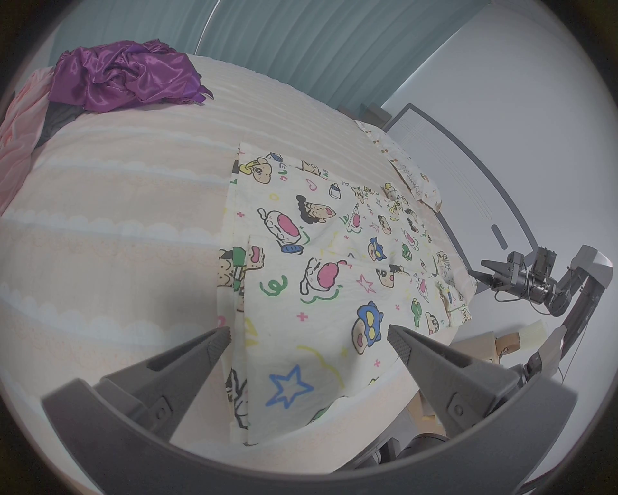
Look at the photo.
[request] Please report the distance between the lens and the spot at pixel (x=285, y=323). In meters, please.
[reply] 0.101 meters or so.
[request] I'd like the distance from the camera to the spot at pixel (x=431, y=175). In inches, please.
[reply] About 37.1 inches from the camera.
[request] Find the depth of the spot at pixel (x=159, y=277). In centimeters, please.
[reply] Depth: 9.2 centimeters.
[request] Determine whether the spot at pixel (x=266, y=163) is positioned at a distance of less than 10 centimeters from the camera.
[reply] no
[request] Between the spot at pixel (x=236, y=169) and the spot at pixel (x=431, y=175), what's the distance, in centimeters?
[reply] Roughly 128.3 centimeters.
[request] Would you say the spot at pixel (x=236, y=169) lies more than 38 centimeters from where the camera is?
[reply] no
